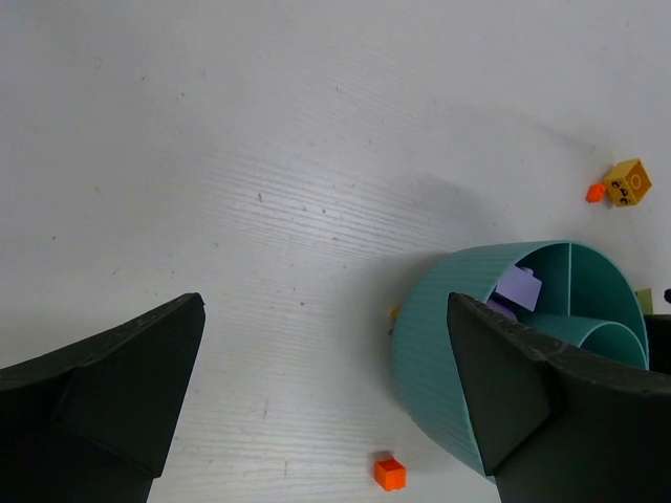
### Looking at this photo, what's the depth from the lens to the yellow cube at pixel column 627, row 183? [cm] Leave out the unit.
36.8

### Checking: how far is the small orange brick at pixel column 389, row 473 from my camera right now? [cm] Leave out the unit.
27.5

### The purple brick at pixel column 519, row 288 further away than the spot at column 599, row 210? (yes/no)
No

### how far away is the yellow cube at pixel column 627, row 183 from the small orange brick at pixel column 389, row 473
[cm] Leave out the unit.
32.5

